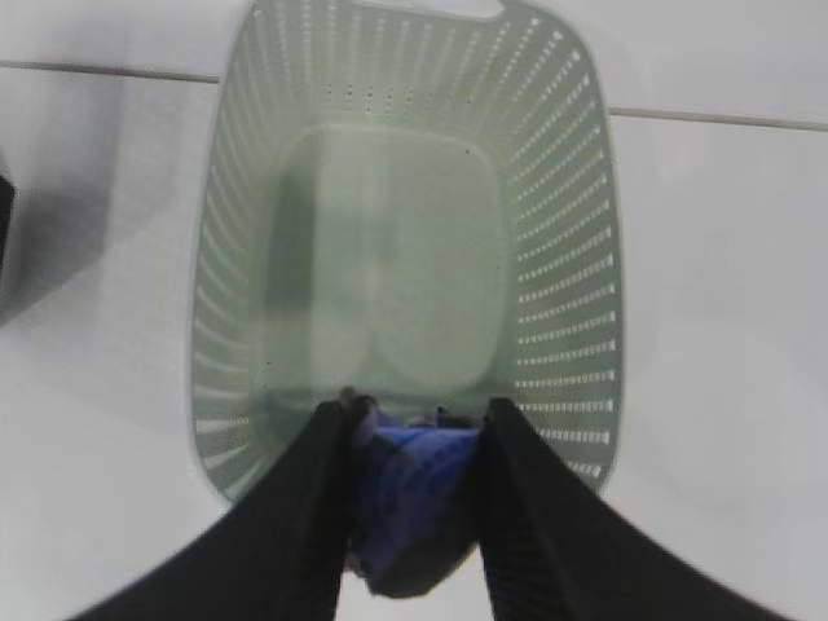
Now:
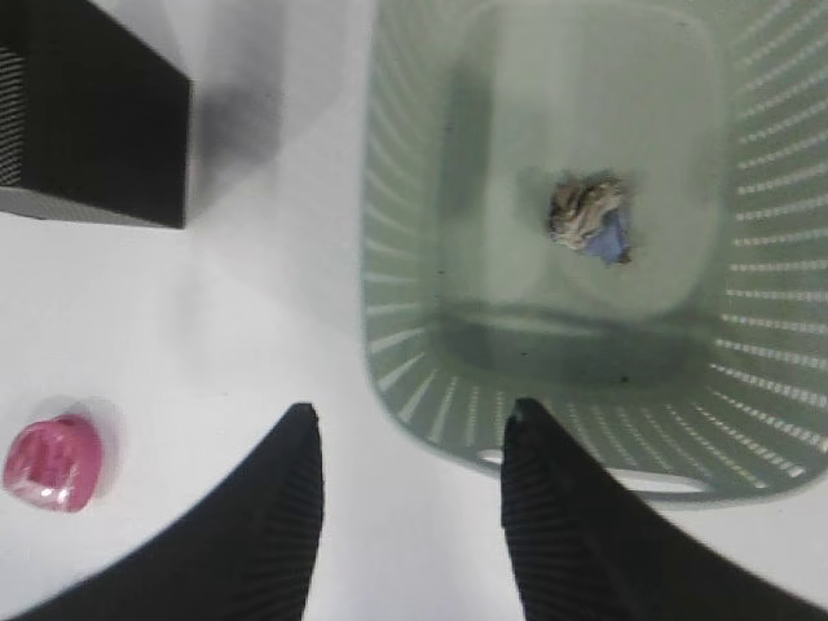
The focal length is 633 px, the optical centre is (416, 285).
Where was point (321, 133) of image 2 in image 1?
[149, 237]
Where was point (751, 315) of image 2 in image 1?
[538, 381]
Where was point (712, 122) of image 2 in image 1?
[494, 227]
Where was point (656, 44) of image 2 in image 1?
[446, 166]
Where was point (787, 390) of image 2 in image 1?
[573, 435]
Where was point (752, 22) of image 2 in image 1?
[515, 150]
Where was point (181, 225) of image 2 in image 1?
out of view
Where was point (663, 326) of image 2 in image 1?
[471, 399]
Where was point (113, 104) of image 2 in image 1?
out of view
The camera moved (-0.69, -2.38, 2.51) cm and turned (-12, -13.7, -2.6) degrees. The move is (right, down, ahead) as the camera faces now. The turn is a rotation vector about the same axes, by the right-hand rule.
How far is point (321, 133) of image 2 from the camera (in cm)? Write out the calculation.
Match in image 1: (149, 237)
Lens distortion: small
Corrected for the turn = (149, 237) rotated by (12, 13.7, 2.6) degrees = (313, 98)
Disparity in y = 98 - 133 = -35 px
Pixels from centre = 98 - 285 = -187 px
Depth = (focal length × move down - pixels from centre × move ahead) / disparity = (633 × (-2.38) - (-187) × 2.51) / (-35) = (-1506.54 - (-469.37)) / (-35) = -1037.17 / (-35) = 29.6 cm
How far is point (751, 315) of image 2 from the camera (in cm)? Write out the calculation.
Match in image 1: (538, 381)
Lens distortion: small
Corrected for the turn = (538, 381) rotated by (12, 13.7, 2.6) degrees = (702, 259)
Disparity in y = 259 - 315 = -56 px
Pixels from centre = 259 - 285 = -26 px
Depth = (focal length × move down - pixels from centre × move ahead) / disparity = (633 × (-2.38) - (-26) × 2.51) / (-56) = (-1506.54 - (-65.26)) / (-56) = -1441.28 / (-56) = 25.7 cm
